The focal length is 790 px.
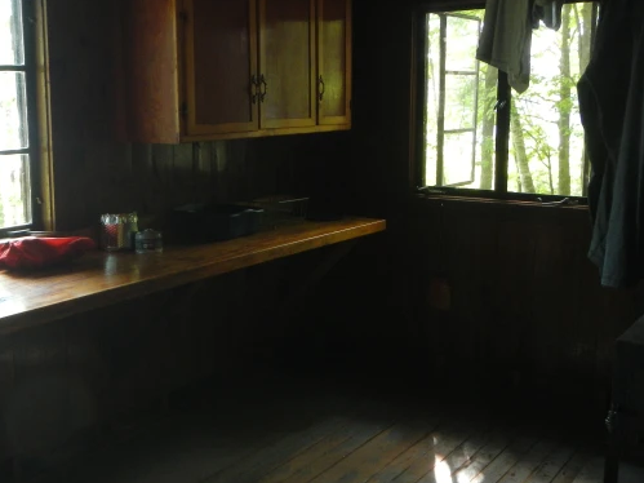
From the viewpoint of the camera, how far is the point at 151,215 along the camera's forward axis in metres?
3.44

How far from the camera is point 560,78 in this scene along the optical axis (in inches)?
145

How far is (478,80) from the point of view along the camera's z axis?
3915 mm

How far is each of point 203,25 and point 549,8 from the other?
131cm

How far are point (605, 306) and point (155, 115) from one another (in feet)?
6.99

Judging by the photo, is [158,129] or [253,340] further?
[253,340]

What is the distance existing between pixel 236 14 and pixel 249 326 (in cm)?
161

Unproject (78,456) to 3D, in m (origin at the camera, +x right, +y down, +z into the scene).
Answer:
(-0.98, 0.86, 3.14)

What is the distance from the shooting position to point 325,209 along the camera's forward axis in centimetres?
438

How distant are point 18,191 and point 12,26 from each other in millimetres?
624

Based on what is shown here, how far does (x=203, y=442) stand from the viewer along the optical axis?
330 centimetres

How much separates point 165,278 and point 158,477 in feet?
2.67

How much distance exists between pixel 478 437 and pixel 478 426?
0.11 metres

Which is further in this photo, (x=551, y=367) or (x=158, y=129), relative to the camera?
(x=551, y=367)

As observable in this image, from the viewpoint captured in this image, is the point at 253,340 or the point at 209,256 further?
the point at 253,340

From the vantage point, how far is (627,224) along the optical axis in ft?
8.46

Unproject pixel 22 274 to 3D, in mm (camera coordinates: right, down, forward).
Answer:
(-1041, 115, 2700)

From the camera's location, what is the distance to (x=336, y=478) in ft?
10.0

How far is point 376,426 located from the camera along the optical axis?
353cm

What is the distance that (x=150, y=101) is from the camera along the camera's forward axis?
3118 millimetres

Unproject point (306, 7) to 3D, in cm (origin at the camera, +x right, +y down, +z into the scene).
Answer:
(-7, -109, 368)
